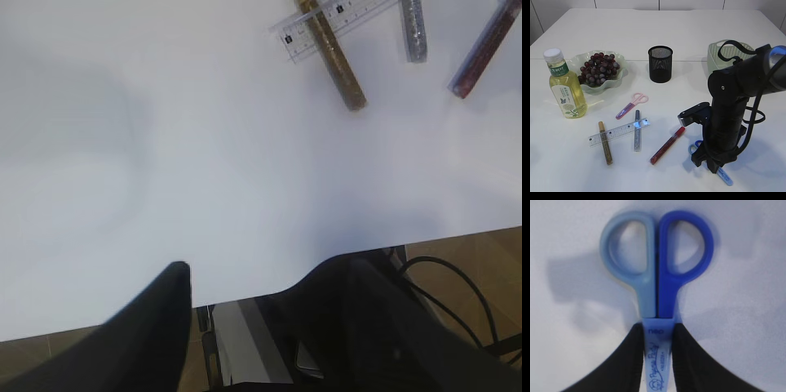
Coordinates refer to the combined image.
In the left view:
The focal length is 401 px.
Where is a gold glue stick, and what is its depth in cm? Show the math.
Position in the image: (334, 60)
Opposite edges: (322, 58), (340, 48)
Size in the image = sqrt((340 - 322)^2 + (58 - 48)^2) = 21 px
Physical size: about 1.6 cm
Distance from the camera = focal length * physical size / size in the image = 401 * 1.6 / 21 = 30.6 cm
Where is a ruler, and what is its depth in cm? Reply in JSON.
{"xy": [325, 21], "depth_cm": 32.9}
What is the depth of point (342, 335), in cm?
59.9
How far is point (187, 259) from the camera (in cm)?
33.1
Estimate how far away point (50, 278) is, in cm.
31.4
